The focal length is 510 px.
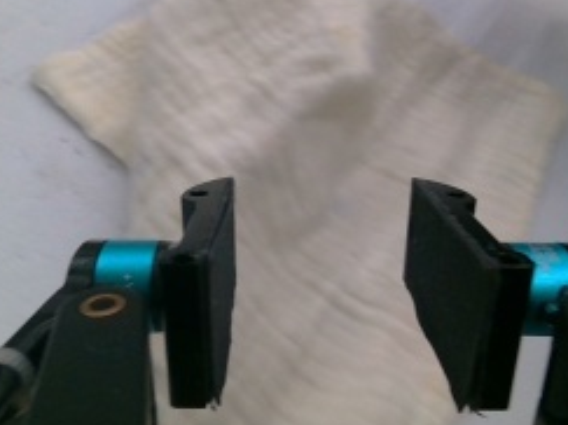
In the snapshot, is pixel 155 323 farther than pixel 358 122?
No

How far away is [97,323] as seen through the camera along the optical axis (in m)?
0.066

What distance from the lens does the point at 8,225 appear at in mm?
183

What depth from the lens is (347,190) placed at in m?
0.224

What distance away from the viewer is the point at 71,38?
253 millimetres

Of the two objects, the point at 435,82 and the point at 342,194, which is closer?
the point at 342,194

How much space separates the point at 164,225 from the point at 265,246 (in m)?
0.040

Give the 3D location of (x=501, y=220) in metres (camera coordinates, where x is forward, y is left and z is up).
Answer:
(0.231, -0.098, -0.004)

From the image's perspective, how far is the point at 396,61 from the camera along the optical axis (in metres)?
0.289

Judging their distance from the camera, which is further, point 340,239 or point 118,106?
point 118,106

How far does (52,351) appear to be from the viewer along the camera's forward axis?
0.060 meters

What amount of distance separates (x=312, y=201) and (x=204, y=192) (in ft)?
0.383

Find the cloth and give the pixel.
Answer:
[305,115]

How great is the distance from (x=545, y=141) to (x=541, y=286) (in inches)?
8.92

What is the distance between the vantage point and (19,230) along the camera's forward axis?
0.184 metres

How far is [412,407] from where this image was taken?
0.172m

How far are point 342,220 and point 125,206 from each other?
8.8 cm

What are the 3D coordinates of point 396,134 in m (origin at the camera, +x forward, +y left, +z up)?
(0.253, -0.056, 0.039)
